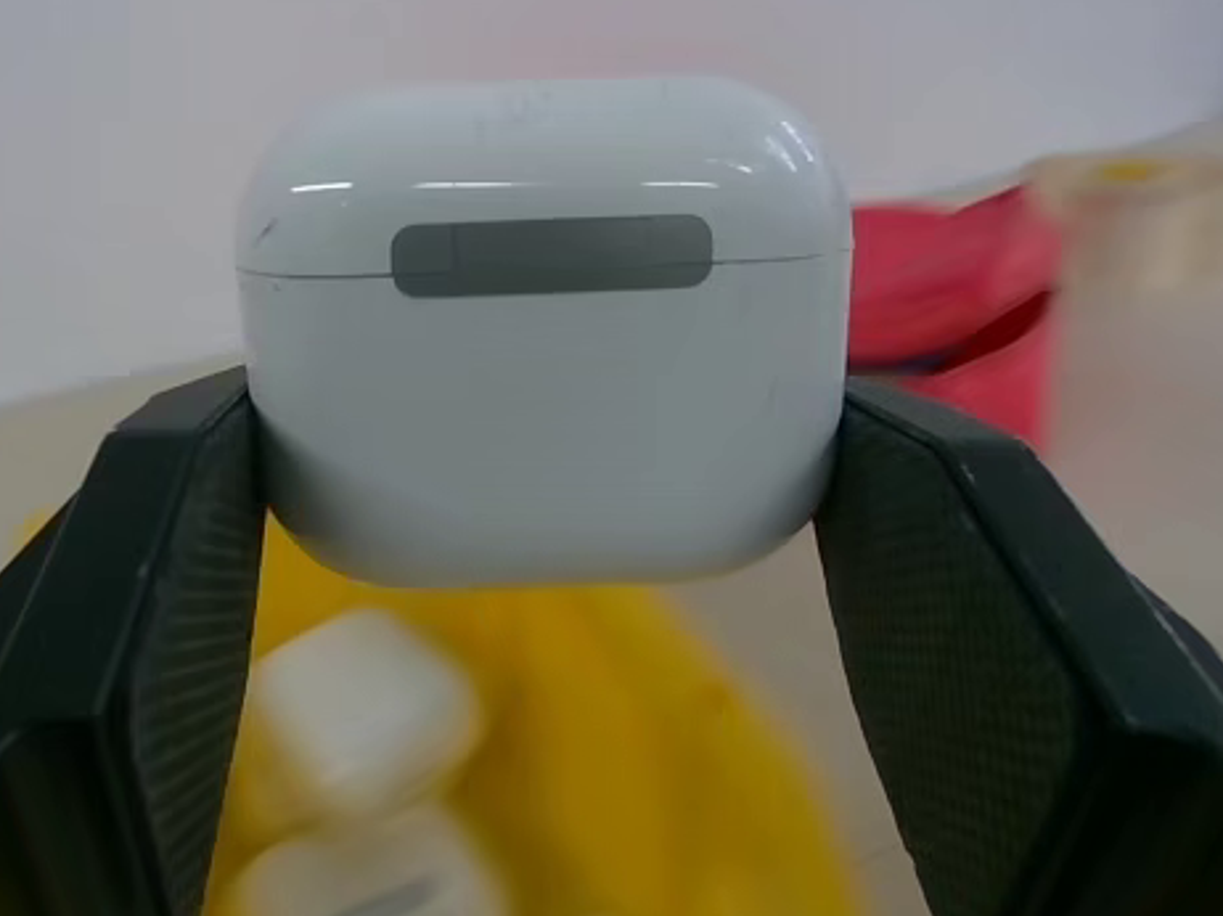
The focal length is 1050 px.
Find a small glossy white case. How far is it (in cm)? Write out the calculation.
Position in the image: (541, 308)
Endpoints: (246, 342), (844, 322)
Apparent size = √((844 - 246)² + (342 - 322)²) = 598 px
Actual size ≈ 4.9 cm
Depth = focal length × actual size / apparent size = 1050 × 4.9 / 598 = 8.6 cm
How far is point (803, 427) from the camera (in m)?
0.086
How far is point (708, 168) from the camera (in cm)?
8.2
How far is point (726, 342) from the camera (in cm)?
8.4
